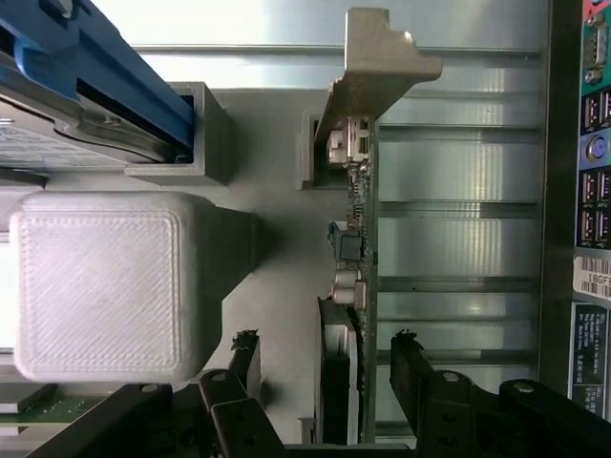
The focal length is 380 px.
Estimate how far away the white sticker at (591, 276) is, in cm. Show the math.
Real span ≈ 1.7 cm
Opposite edges: (591, 258), (591, 295)
Span in pixels = 295 − 258 = 37 px
Distance = focal length × real span / span in pixels = 380 × 1.7 / 37 = 17.5 cm
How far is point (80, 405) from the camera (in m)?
0.182
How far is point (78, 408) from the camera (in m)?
0.178
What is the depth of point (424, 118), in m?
0.194
